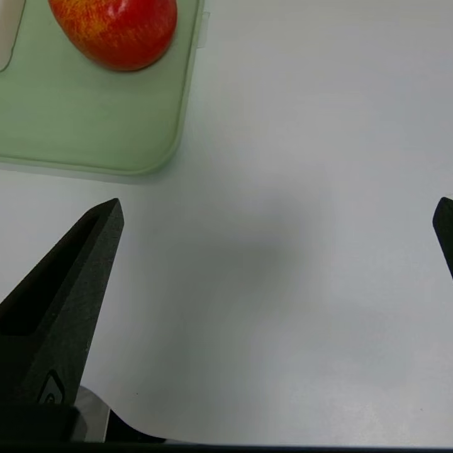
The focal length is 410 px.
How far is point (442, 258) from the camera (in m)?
0.27
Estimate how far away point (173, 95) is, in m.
0.30
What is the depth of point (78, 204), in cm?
29.3
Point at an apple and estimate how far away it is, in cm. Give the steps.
Position in the image: (119, 30)
Opposite edges: (67, 35), (172, 35)
Apparent span = 172 − 67 = 105 px
Physical span ≈ 6.6 cm
Distance = focal length × physical span / apparent span = 410 × 6.6 / 105 = 25.8 cm
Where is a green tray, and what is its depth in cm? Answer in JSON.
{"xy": [60, 114], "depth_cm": 30.4}
